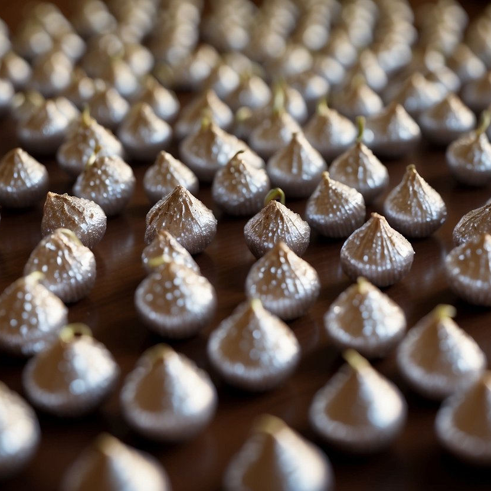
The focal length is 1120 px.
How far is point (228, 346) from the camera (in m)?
0.277
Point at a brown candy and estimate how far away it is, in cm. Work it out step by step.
Position in the image: (358, 408)
Edges: (330, 379), (392, 441)
Span in the image = √((392 - 330)² + (441 - 379)²) = 88 px
Physical span ≈ 2.0 cm
Distance = focal length × physical span / span in the image = 1120 × 2.0 / 88 = 25.5 cm
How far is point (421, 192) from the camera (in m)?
0.336
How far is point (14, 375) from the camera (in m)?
0.289
